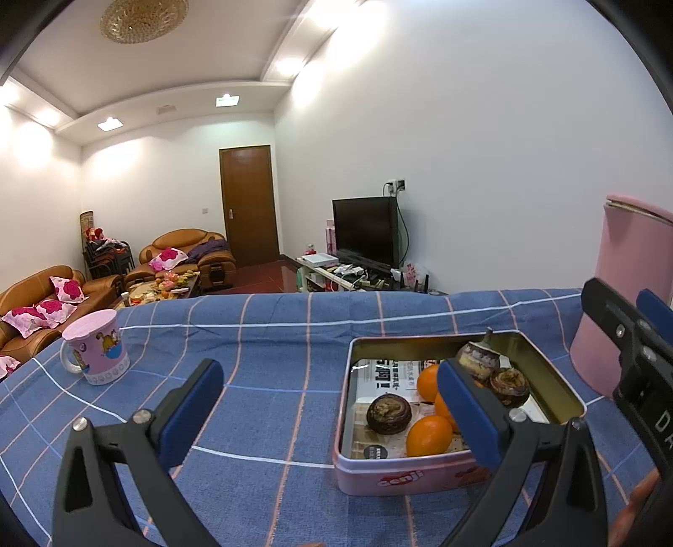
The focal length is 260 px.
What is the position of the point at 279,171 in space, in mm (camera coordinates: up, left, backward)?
(1921, 809, -3881)

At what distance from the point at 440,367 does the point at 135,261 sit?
180.33 inches

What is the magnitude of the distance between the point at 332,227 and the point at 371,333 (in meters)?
2.09

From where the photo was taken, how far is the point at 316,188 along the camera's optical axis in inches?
108.72

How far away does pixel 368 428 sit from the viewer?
0.20m

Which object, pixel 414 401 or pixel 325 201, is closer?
pixel 414 401

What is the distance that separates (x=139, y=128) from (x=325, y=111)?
130.48 inches

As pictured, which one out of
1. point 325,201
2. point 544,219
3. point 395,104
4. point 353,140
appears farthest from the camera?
point 325,201

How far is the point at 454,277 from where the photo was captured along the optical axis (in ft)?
4.27

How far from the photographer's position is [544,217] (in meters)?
0.75

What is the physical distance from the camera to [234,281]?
350.4 cm

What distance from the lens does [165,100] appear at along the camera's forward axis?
233.0 centimetres

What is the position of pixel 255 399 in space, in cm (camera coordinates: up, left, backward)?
(-11.7, 7.6, -24.3)

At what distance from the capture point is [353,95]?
172.0 cm

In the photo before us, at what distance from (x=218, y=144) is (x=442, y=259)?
3997 millimetres

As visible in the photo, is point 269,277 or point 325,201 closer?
point 325,201

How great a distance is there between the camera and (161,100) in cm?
228.9

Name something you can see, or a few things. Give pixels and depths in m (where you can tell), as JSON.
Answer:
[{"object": "pink tin box", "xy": [403, 478], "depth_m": 0.125}, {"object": "tall pink kettle", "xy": [630, 256]}, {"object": "pink cartoon mug", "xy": [97, 351]}]
